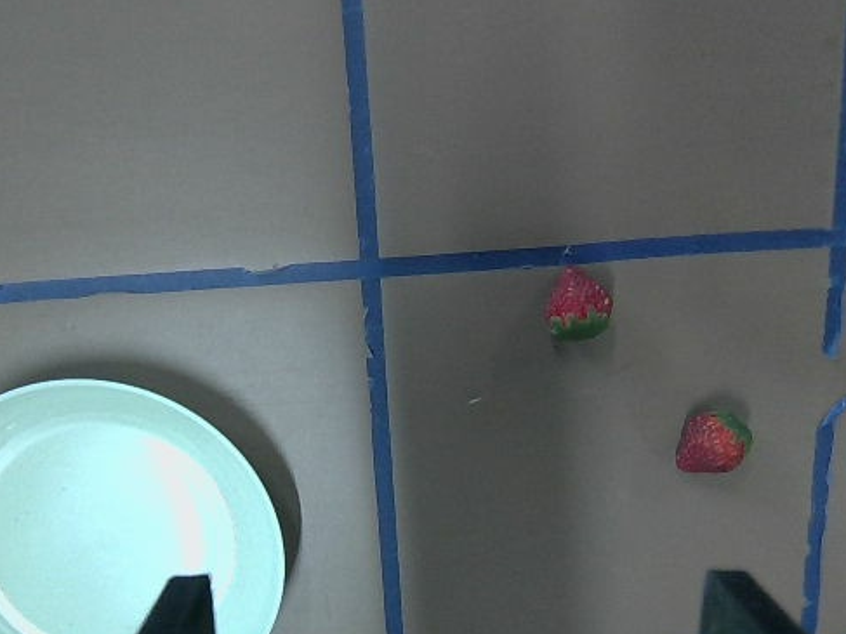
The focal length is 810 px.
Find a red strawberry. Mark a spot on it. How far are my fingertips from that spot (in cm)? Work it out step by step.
Where the fingertips would meet: at (456, 595), depth: about 15.9 cm
Red strawberry: at (714, 445), depth: about 40.6 cm
Forward = object depth - fingertip depth = 40.6 - 15.9 = 24.7 cm
Right of the fingertips: about 14.7 cm
Down from the fingertips: about -1.5 cm
Distance = sqrt(forward^2 + right^2 + down^2) = sqrt(24.7^2 + 14.7^2 + (-1.5)^2) = 28.8 cm
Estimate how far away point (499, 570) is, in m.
0.45
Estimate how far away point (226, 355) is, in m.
0.42
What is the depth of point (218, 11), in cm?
37.6
